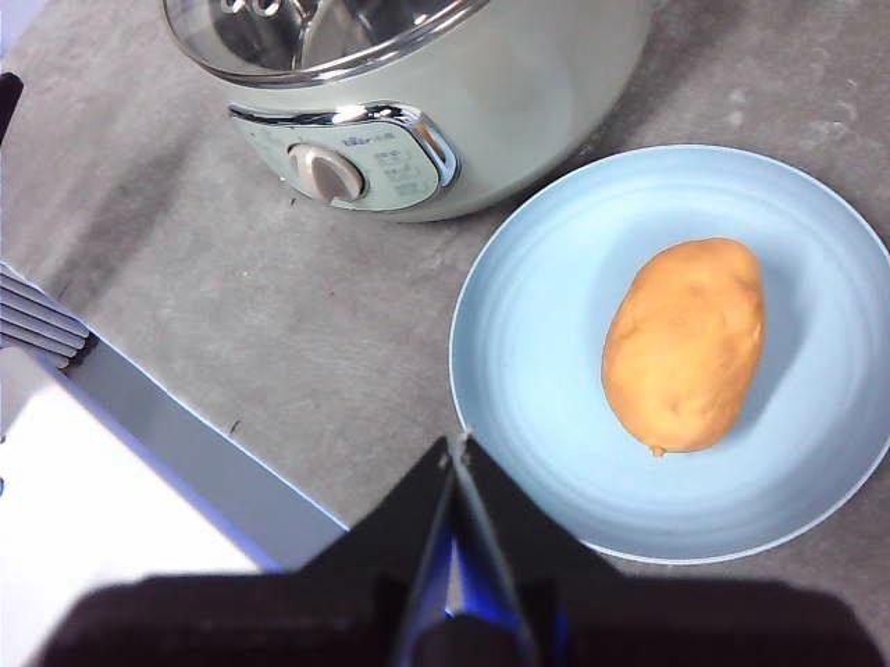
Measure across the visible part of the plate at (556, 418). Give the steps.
Physical size ≈ 20.0 cm
Edges: (669, 145), (669, 564)
Apparent size = 564 − 145 = 419 px
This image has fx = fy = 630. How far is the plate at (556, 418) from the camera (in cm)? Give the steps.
Distance from the camera = focal length × physical size ÷ apparent size = 630 × 20.0 ÷ 419 = 30.1 cm
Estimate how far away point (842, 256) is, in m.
0.284
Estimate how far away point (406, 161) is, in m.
0.298
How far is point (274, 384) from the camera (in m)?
0.387
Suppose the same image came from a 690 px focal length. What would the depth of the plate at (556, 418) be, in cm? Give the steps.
Distance from the camera = focal length × physical size ÷ apparent size = 690 × 20.0 ÷ 419 = 32.9 cm
